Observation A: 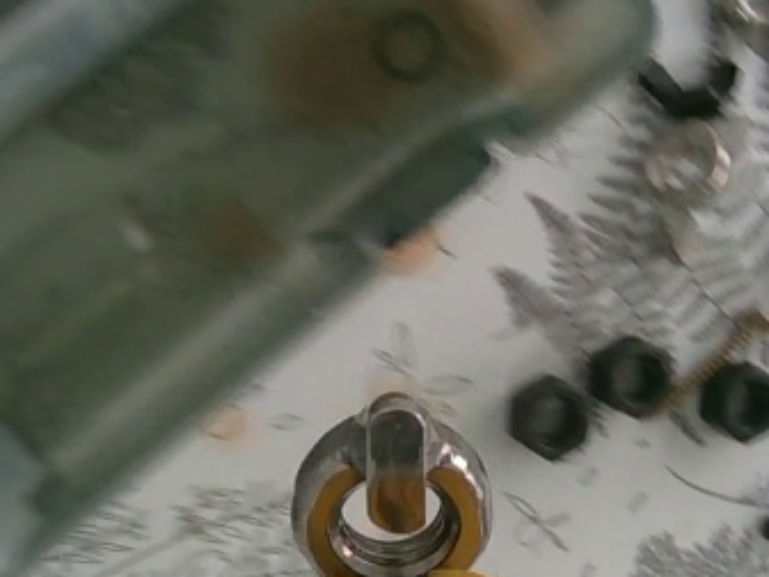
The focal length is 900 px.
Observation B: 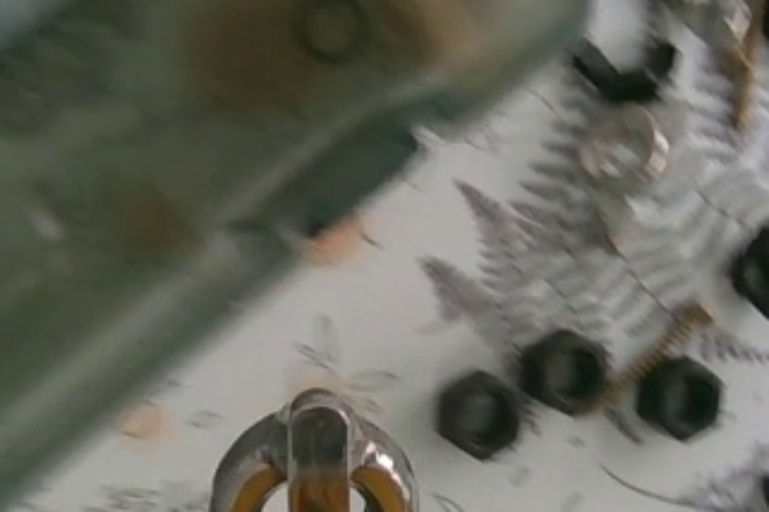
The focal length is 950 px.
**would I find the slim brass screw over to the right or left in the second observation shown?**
right

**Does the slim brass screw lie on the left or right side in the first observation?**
right

